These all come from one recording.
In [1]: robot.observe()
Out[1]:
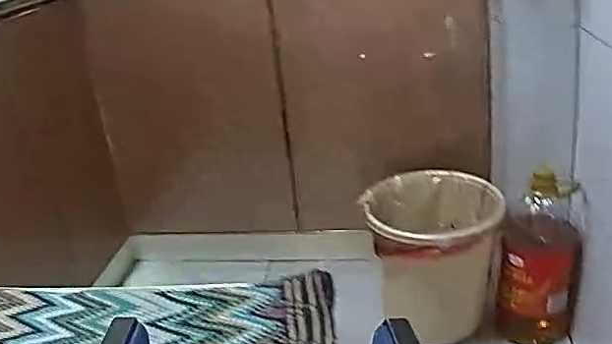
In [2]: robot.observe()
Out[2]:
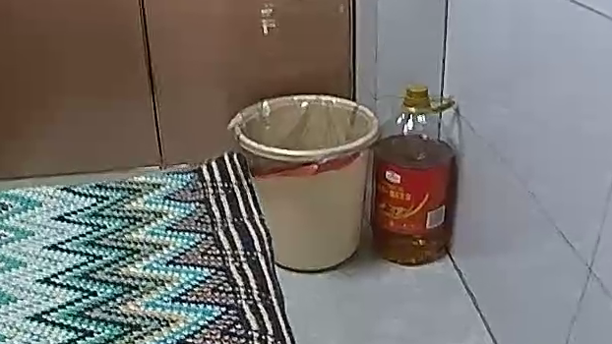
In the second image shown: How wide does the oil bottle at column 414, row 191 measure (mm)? The physical width of the oil bottle at column 414, row 191 comes out to 161 mm.
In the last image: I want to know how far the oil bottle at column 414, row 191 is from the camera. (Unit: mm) The z-distance from the camera to the oil bottle at column 414, row 191 is 1130 mm.
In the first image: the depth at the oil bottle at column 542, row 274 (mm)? The oil bottle at column 542, row 274 sits 1031 mm from the camera.
